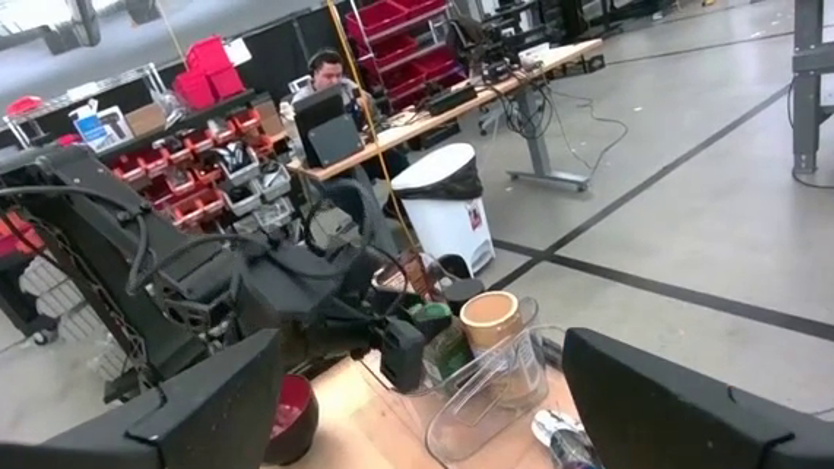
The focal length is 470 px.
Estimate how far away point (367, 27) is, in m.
4.762
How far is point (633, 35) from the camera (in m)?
5.266
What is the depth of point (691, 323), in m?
1.628
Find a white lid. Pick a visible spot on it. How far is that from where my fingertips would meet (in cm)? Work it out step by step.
Where the fingertips would meet: at (421, 347), depth ~ 10.9 cm
White lid: at (437, 167), depth ~ 227.4 cm
Forward = object depth - fingertip depth = 227.4 - 10.9 = 216.5 cm
Right of the fingertips ~ 28.6 cm
Down from the fingertips ~ -49.4 cm
Straight-line distance = sqrt(forward**2 + right**2 + down**2) = sqrt(216.5**2 + 28.6**2 + (-49.4)**2) = 223.9 cm
